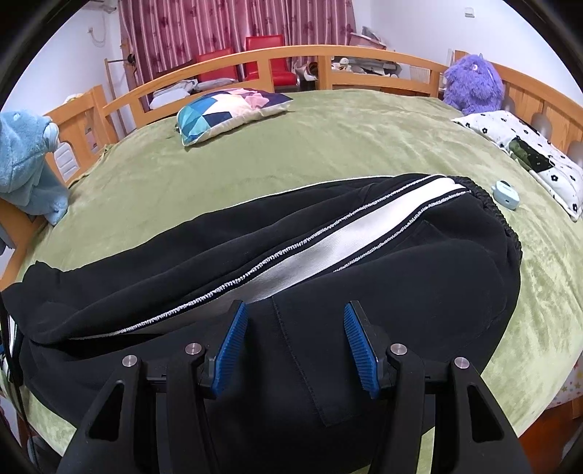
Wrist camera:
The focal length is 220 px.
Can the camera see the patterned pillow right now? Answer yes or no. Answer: Yes.
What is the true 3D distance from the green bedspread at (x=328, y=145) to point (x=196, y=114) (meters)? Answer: Around 0.389 m.
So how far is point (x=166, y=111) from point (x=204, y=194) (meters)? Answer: Around 0.870 m.
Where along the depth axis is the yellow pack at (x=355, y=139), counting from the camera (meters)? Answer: Not visible.
